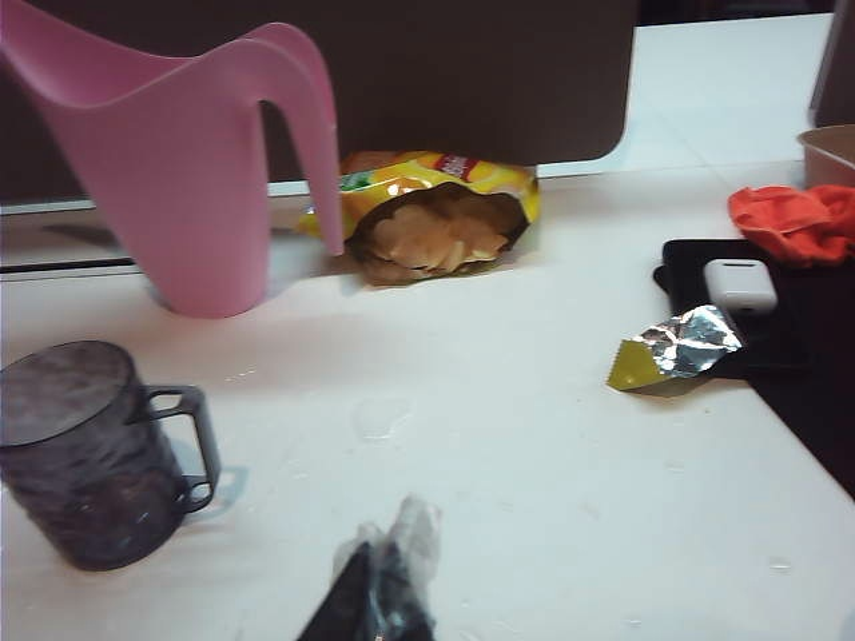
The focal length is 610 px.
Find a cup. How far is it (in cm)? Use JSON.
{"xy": [90, 468], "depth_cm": 28.2}
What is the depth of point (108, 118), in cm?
38.1
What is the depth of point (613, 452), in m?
0.359
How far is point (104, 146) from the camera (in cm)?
39.7
